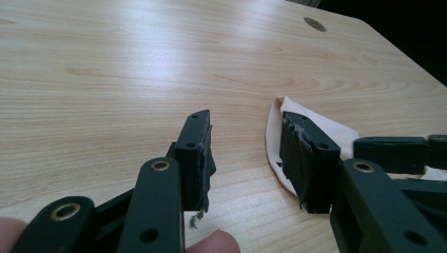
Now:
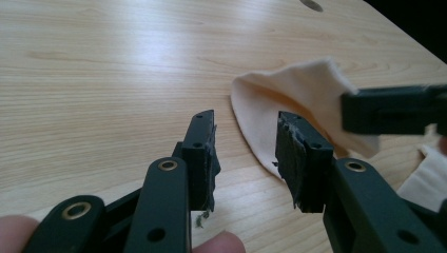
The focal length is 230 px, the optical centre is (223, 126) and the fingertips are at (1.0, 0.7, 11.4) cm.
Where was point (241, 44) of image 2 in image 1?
[253, 63]
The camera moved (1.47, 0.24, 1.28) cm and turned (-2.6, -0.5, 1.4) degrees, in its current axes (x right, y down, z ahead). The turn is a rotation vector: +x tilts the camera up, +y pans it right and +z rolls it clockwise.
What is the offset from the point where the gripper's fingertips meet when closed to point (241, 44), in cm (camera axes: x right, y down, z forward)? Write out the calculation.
In image 1: (253, 63)
Lens distortion: small
Without the rotation = (253, 63) rotated by (2.6, 0.5, -1.4) degrees = (254, 51)
Disparity in x = 254 - 241 = 13 px
Pixels from centre = 254 - 223 = 31 px
Depth = (focal length × move right - pixels from centre × move ahead) / disparity = (230 × 1.47 - 31 × 1.28) / 13 = (338.1 - 39.68) / 13 = 298.42 / 13 = 23.0 cm
Right of the camera = (x - centre x) × depth / focal length = (241 - 223) × 23.0 / 230 = 1.8 cm
Down from the camera = (y - centre y) × depth / focal length = (44 - 126) × 23.0 / 230 = -8.2 cm
From the fingertips = (right, down, depth) - fingertips = (1.8, -8.2, 23.0) - (1.0, 0.7, 11.4) = (0.8, -8.9, 11.6) cm
Is that point where the fingertips would close? no
